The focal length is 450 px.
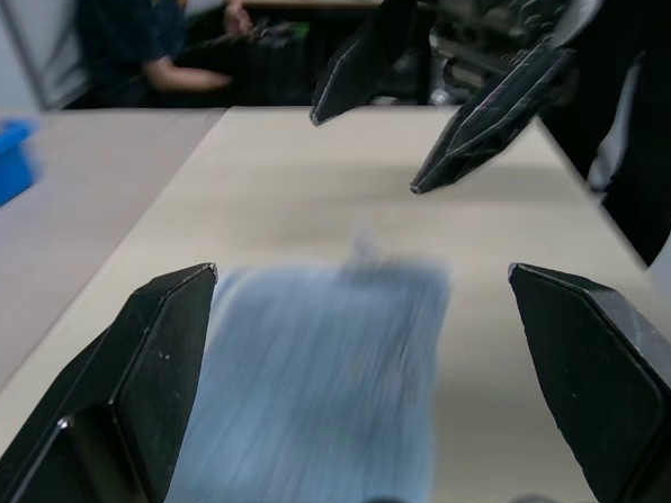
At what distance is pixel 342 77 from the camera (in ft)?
0.725

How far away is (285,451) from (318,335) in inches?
2.80

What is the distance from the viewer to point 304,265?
308 millimetres

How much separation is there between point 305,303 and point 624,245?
243 millimetres

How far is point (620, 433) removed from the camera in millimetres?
67

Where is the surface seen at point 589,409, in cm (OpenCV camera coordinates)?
(4.3, 2.7, 7.4)

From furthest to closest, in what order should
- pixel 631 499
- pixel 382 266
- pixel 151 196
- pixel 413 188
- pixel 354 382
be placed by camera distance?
1. pixel 151 196
2. pixel 382 266
3. pixel 354 382
4. pixel 413 188
5. pixel 631 499

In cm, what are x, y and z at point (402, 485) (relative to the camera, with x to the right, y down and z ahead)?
(2.8, 9.8, 18.4)

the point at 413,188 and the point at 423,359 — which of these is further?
the point at 423,359

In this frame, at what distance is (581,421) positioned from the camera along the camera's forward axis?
0.076 meters

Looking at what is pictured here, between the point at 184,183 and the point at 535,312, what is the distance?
39.4 cm

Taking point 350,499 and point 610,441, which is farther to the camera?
point 350,499

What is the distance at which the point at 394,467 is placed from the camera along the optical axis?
190mm

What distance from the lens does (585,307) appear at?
0.249 ft

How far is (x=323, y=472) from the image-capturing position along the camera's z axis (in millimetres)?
190

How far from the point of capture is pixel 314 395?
222 millimetres

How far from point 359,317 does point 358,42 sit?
149 millimetres

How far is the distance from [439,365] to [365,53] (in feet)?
0.544

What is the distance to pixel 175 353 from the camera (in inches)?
3.01

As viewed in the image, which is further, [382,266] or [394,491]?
[382,266]

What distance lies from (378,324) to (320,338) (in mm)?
35

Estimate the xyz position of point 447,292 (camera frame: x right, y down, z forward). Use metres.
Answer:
(0.071, 0.026, 0.284)

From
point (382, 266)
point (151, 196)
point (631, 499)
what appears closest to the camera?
point (631, 499)
